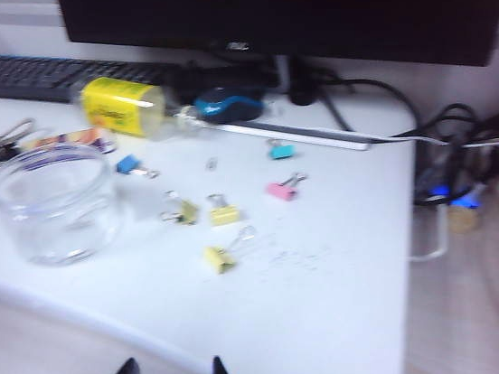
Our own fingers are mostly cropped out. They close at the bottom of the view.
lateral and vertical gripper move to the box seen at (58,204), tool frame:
Left by 13.1 cm; down by 10.4 cm.
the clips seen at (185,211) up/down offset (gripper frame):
Down by 13.4 cm.
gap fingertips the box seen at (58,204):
28.9 cm.
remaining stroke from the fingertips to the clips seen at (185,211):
27.2 cm.
